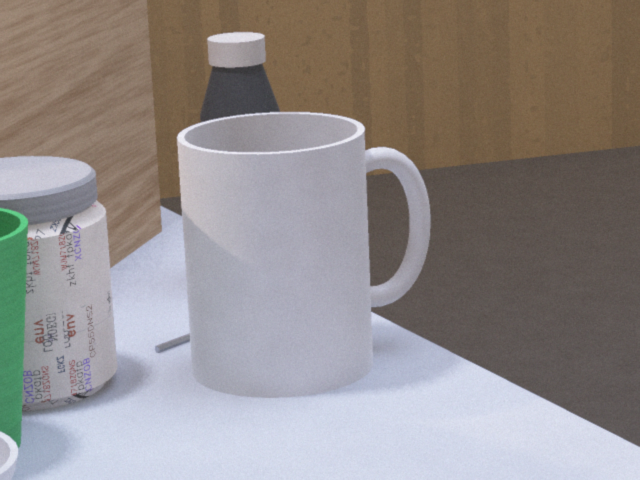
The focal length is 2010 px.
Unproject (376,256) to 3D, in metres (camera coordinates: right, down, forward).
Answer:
(0.118, 0.035, 4.222)

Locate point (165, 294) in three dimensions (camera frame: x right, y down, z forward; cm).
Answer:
(-8.2, 2.9, 107.1)

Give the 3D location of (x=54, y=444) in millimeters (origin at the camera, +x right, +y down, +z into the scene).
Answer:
(-114, 88, 867)

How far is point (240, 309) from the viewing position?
0.903 meters

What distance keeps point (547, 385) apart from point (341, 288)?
8.383 ft

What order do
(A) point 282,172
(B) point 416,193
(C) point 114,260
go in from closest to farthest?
(A) point 282,172, (B) point 416,193, (C) point 114,260

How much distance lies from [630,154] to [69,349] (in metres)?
4.191

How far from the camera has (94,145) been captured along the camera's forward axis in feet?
3.591

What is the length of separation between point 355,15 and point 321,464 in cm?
400.6

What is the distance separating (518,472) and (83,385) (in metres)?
0.212

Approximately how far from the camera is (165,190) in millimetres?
4769

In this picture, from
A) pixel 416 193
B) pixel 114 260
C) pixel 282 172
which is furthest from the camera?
pixel 114 260

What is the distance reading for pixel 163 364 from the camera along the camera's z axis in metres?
0.962

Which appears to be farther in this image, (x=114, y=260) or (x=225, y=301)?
(x=114, y=260)

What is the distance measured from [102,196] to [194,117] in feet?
11.974

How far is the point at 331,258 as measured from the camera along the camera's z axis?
2.958ft

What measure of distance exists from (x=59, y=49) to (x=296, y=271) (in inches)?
8.92

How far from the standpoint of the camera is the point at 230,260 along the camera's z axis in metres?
0.898

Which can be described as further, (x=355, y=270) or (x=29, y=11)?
(x=29, y=11)

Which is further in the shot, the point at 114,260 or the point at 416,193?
the point at 114,260

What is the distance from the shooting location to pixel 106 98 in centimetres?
110.7

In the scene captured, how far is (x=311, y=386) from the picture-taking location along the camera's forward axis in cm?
91.2

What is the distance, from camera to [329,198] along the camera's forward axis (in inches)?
35.20
